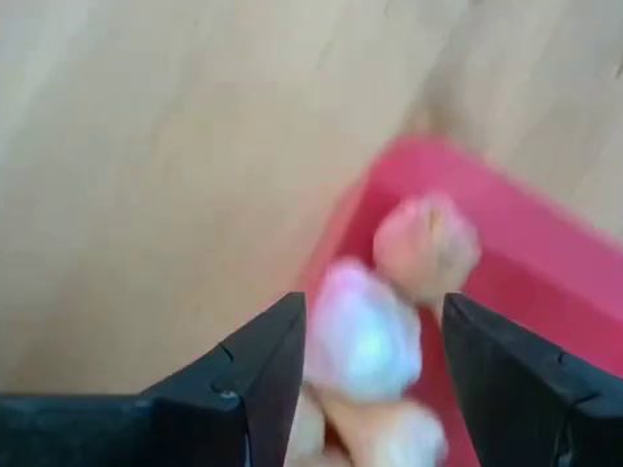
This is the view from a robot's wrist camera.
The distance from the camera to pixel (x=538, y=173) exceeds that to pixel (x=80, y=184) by four centimetres.
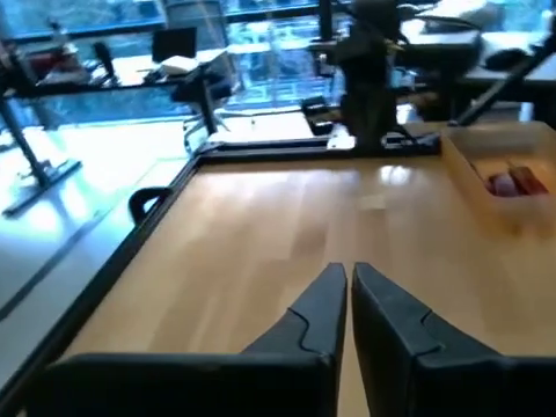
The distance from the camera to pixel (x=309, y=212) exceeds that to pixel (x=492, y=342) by twenty-five centimetres.
